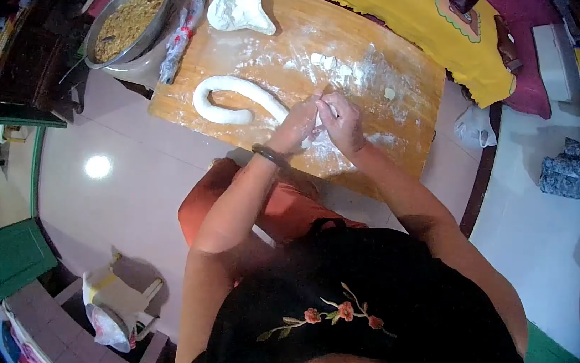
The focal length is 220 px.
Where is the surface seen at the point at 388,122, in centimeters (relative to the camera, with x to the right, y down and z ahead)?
(23.5, -14.2, 48.0)

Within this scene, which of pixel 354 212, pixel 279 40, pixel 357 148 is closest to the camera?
pixel 357 148

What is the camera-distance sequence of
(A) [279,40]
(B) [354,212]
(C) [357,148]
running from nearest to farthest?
(C) [357,148] → (A) [279,40] → (B) [354,212]

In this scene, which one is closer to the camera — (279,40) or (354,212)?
(279,40)

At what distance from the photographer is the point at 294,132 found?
1.149 ft

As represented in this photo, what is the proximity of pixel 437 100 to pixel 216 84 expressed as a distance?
563mm

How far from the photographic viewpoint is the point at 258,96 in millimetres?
431

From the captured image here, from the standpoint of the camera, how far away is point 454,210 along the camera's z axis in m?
1.238

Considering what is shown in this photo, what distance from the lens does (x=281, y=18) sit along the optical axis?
16.84 inches

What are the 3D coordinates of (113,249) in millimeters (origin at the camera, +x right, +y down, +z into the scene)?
(-959, 367, 867)

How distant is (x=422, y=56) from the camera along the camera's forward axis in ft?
1.516

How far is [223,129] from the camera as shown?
45.8 centimetres

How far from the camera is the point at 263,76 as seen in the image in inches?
17.62

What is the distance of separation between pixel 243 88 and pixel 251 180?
0.699ft

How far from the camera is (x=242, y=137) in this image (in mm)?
465

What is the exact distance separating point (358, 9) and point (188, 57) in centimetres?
72.6

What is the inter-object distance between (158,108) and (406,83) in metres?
0.615

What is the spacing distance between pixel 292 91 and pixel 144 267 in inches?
41.15

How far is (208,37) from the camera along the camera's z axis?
42.4 centimetres

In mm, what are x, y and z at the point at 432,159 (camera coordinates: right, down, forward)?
(798, -128, 1047)

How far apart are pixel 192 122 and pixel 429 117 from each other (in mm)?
591
